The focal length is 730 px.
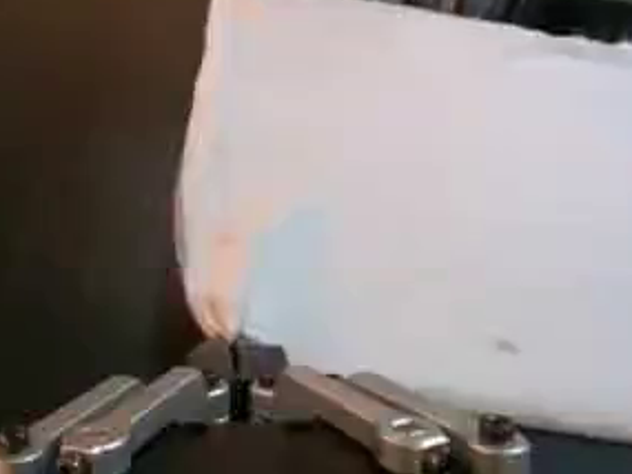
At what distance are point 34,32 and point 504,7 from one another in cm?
218.6

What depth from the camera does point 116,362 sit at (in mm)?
227

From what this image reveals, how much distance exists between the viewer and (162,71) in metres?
0.43

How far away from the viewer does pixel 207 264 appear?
26.5cm

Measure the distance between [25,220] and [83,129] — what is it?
8.5 cm

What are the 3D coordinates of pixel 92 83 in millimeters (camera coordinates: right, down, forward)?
(-126, -87, 395)

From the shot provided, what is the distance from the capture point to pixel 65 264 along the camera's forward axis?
25.9cm

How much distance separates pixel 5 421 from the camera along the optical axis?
7.78 inches

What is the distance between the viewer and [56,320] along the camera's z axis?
23.5 cm

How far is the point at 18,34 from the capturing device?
43.2 centimetres

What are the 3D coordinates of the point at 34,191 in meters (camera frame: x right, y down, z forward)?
(-0.118, -0.019, 0.294)

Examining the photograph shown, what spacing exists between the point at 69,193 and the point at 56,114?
77 millimetres

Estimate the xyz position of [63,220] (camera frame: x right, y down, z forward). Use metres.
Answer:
(-0.101, -0.006, 0.282)

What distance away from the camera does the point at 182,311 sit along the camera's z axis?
0.837ft

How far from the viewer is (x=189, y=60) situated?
17.82 inches
